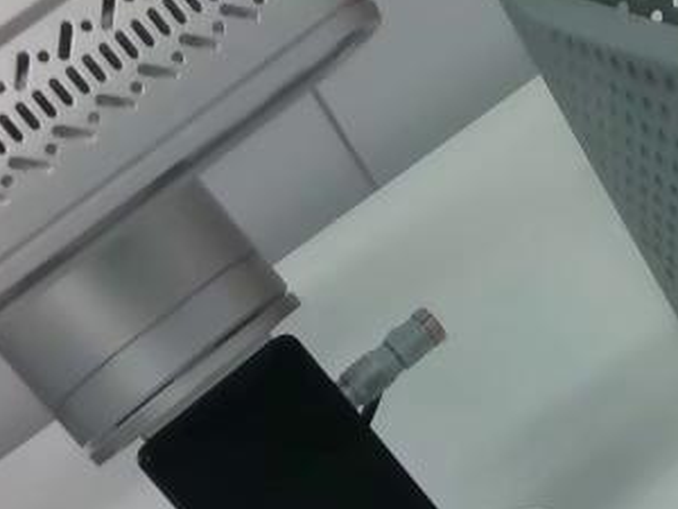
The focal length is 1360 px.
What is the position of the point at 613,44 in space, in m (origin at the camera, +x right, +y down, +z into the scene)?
(0.063, -0.049, 0.316)

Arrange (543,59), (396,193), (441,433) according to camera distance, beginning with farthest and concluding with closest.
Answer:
(396,193), (441,433), (543,59)

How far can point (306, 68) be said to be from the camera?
9.65 inches

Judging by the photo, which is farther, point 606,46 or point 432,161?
point 432,161

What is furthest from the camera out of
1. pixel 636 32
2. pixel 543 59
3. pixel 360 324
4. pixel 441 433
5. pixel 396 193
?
pixel 396 193

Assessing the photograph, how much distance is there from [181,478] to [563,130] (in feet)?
1.459

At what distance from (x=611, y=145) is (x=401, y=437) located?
18.4 centimetres

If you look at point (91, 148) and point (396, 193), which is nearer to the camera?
point (91, 148)

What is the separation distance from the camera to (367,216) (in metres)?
0.733

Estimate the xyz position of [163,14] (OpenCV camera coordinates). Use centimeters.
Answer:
(-2.9, -4.0, 23.8)

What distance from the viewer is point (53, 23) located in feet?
0.772

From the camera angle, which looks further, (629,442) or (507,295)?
(507,295)

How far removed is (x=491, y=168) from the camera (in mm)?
694

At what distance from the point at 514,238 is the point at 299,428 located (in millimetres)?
352

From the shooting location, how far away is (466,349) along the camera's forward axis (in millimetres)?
563

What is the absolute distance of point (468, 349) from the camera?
1.844 feet

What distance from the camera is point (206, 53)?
241mm

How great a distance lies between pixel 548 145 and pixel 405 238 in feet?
0.278

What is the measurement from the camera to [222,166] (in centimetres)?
75.0

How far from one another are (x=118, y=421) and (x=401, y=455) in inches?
10.49

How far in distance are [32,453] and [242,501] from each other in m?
0.464

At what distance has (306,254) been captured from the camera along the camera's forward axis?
2.406 ft

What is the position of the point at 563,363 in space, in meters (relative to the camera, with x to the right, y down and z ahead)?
(0.085, 0.041, 0.515)
